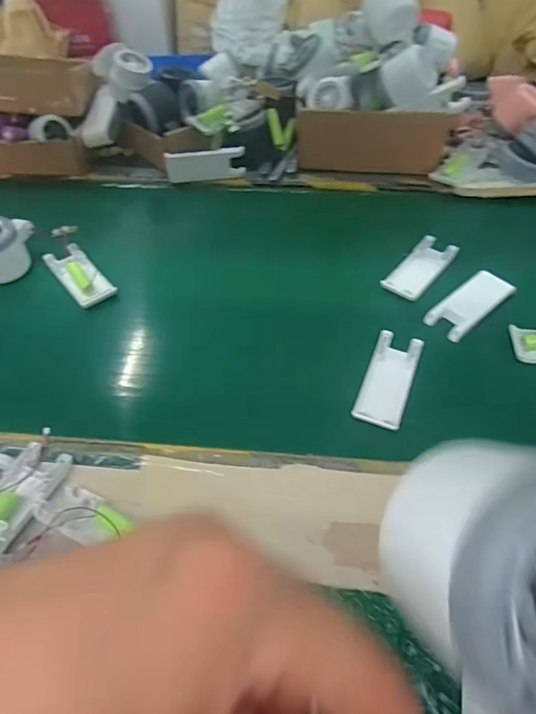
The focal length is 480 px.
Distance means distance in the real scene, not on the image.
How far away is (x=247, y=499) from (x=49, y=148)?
558 mm

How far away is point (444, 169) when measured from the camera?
64.1 cm

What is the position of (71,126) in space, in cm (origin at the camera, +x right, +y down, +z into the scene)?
(-27.6, -32.4, 66.9)

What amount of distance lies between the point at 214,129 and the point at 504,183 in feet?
1.309

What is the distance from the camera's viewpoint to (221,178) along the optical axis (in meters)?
0.670

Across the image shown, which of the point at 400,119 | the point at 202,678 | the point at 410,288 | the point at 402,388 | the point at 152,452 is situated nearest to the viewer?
the point at 202,678

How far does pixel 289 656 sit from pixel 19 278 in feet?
1.855

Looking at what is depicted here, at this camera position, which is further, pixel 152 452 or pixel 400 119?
pixel 400 119

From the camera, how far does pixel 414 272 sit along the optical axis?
53.5 cm

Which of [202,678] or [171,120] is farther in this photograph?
[171,120]

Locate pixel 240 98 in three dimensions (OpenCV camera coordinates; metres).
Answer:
(-0.038, -0.366, 0.673)

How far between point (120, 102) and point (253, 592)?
732 mm

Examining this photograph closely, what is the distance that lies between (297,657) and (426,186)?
66.2 centimetres

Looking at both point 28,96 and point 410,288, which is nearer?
point 410,288

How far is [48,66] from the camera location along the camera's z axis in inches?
25.05

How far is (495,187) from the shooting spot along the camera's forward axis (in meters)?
0.635

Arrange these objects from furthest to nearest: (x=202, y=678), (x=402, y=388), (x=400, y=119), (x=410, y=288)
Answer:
(x=400, y=119), (x=410, y=288), (x=402, y=388), (x=202, y=678)

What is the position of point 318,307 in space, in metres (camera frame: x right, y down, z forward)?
(0.065, -0.064, 0.607)

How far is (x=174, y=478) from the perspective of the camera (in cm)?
36.7

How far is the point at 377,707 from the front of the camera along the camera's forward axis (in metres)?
0.102

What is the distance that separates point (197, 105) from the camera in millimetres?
661

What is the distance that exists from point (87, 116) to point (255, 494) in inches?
23.67

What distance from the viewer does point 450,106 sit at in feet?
1.956
